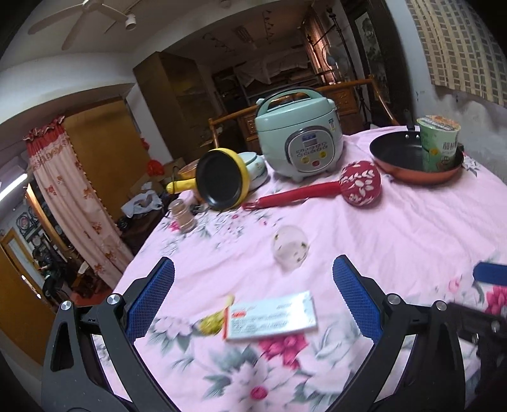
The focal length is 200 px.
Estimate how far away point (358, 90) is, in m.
1.80
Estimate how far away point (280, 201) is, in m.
0.41
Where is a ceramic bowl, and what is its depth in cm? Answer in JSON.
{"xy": [257, 168], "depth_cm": 50.3}
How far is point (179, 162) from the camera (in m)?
2.16
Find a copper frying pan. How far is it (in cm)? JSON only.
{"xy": [409, 158], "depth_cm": 36.6}
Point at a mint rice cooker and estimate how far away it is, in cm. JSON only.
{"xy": [298, 136], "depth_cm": 38.6}
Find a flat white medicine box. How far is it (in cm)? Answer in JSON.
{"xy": [272, 315], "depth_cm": 19.2}
